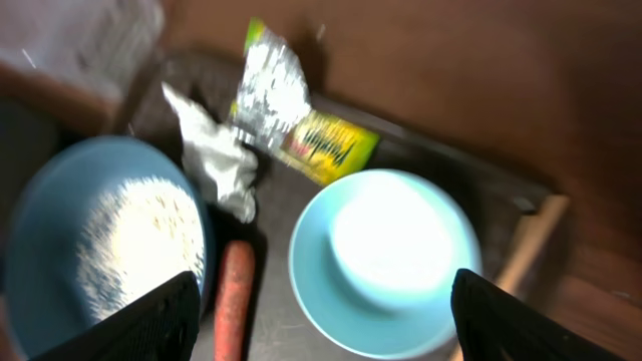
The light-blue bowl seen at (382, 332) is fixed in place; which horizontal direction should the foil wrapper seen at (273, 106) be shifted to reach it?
right

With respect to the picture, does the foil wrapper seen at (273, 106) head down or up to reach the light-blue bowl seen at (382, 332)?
down

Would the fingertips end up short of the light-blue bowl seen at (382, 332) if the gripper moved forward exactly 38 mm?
yes

